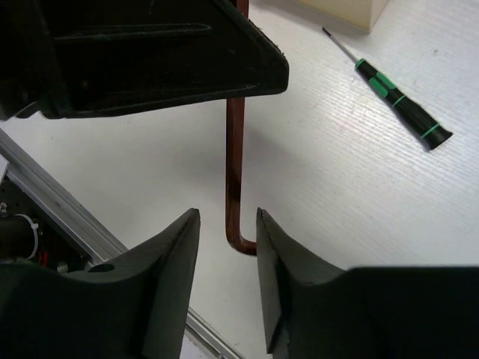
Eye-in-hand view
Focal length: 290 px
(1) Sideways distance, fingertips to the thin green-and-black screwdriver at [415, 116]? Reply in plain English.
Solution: To line the gripper up with the thin green-and-black screwdriver at [415, 116], it needs to move 14.8 centimeters to the right.
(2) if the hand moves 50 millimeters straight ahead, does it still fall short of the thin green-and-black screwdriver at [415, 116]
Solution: yes
